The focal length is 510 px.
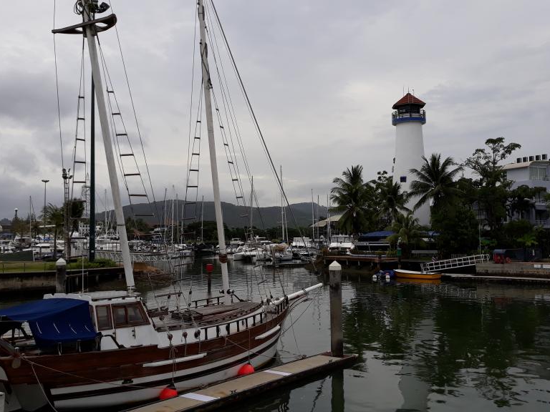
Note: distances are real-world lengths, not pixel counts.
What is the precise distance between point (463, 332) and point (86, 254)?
48602 mm

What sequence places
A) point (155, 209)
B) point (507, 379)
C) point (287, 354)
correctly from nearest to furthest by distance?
point (507, 379) → point (287, 354) → point (155, 209)

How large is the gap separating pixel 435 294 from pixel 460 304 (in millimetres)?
6352

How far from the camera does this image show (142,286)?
53.5m

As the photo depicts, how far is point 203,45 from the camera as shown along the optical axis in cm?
2346

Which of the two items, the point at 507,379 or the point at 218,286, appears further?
the point at 218,286

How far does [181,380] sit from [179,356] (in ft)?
2.84

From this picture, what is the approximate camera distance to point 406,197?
241 ft

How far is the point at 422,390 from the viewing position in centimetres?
1879

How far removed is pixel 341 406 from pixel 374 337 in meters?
11.2

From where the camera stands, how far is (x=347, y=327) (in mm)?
30997

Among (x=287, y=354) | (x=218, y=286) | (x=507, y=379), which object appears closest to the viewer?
(x=507, y=379)

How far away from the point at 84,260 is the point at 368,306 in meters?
28.6

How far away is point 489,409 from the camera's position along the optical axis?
659 inches

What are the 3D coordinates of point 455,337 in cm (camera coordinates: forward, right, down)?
(2762, 974, 711)

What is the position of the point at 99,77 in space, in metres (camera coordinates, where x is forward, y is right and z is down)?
(17.89, -6.07, -4.45)

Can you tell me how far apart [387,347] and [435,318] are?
9.12m

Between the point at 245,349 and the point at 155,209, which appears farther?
the point at 155,209

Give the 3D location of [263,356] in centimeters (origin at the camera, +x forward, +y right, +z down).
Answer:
(2159, -49, 634)

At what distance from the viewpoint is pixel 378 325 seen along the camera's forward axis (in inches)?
1241

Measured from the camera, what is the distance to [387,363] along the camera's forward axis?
2249 centimetres

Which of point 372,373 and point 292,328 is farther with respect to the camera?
point 292,328

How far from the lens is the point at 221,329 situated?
19282 mm
